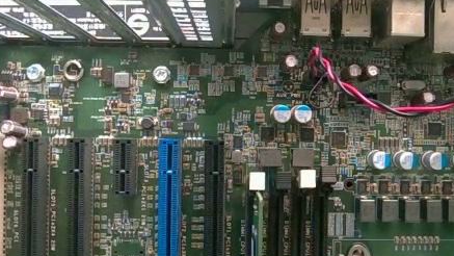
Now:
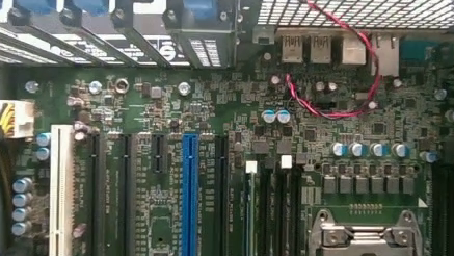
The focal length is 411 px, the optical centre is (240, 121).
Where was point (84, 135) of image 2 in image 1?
[17, 141]
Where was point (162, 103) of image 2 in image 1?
[130, 95]
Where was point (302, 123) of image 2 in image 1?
[328, 123]
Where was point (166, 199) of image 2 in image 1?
[136, 230]
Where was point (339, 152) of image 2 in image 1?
[381, 164]
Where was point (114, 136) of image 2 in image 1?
[62, 142]
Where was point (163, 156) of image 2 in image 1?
[131, 170]
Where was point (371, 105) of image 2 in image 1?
[427, 97]
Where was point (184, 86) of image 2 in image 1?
[161, 71]
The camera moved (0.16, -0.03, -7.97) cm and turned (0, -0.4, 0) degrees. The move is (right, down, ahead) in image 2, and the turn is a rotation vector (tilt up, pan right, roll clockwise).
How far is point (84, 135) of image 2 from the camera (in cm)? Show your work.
Match in image 1: (17, 141)
Lens distortion: small
With the camera's turn undone = (17, 141) rotated by (0, 0.4, 0) degrees = (21, 141)
Shift in x = 21 - 84 = -63 px
Pixels from centre = 21 - 240 = -219 px
Depth = (focal length * move right - pixels from centre * move ahead) / shift = (411 * 0.16 - (-219) * (-7.97)) / (-63) = (65.76 - 1745.43) / (-63) = -1679.67 / (-63) = 26.7 cm
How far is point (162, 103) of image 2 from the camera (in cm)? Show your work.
Match in image 1: (130, 95)
Lens distortion: small
With the camera's turn undone = (130, 95) rotated by (0, 0.4, 0) degrees = (133, 95)
Shift in x = 133 - 162 = -29 px
Pixels from centre = 133 - 240 = -107 px
Depth = (focal length * move right - pixels from centre * move ahead) / shift = (411 * 0.16 - (-107) * (-7.97)) / (-29) = (65.76 - 852.79) / (-29) = -787.03 / (-29) = 27.1 cm
